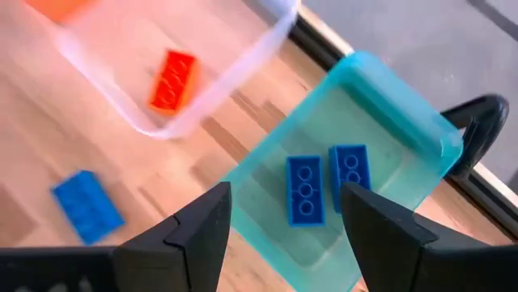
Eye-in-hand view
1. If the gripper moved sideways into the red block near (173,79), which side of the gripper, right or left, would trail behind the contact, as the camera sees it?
right
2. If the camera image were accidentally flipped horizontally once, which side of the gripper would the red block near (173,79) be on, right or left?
right
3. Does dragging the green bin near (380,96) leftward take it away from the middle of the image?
no
